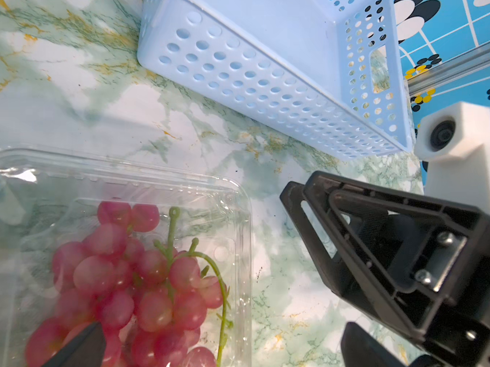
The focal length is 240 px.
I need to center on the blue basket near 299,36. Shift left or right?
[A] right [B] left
[A]
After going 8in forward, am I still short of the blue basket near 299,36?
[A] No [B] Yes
[B]
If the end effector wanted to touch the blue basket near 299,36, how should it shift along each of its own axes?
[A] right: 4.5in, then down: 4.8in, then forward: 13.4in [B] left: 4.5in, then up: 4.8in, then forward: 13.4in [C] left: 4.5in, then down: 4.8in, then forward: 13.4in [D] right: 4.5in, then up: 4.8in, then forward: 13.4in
[D]
